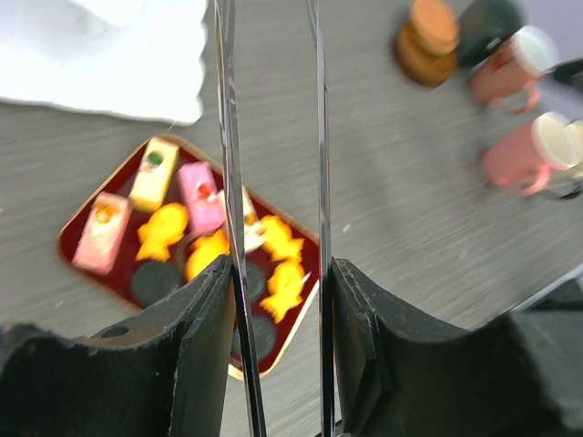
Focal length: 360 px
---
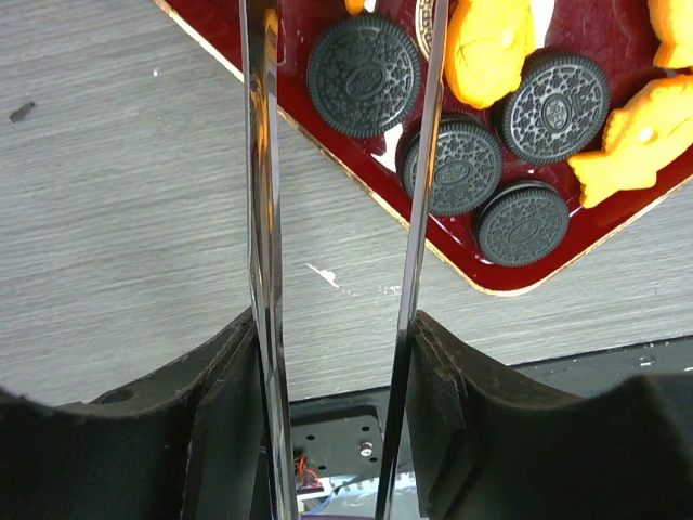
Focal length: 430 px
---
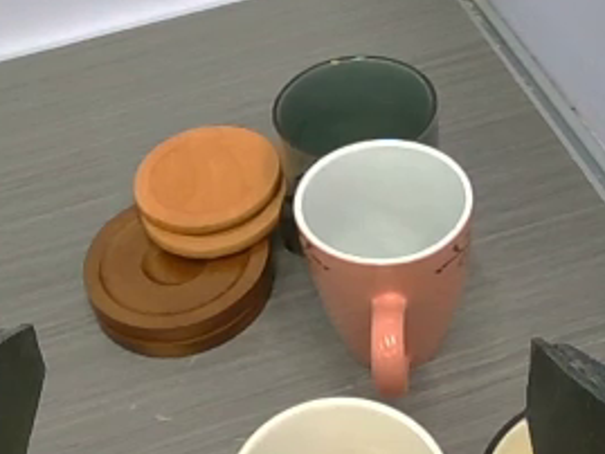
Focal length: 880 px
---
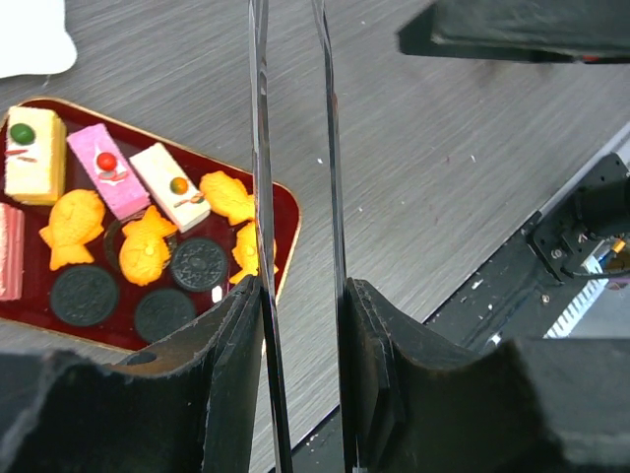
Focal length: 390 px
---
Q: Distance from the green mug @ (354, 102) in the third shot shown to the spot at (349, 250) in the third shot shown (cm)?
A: 10.4
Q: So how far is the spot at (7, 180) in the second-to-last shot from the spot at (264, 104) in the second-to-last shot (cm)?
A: 18.7
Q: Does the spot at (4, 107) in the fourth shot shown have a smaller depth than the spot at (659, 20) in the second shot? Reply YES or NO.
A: NO
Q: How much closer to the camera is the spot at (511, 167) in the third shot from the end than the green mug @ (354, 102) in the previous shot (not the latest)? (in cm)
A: 31.1
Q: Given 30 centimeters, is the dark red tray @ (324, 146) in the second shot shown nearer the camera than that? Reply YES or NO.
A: YES
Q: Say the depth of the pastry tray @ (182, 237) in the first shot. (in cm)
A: 36.6
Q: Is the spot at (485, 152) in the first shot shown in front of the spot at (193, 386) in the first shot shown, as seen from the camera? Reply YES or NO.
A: NO
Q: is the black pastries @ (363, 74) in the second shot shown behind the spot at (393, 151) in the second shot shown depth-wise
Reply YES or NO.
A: NO
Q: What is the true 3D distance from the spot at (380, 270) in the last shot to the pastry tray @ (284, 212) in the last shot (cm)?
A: 11.1
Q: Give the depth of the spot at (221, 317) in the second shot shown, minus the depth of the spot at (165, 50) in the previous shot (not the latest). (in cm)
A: -44.9
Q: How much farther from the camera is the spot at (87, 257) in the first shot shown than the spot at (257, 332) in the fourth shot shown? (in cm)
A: 18.2
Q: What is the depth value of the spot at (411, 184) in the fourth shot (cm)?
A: 40.8
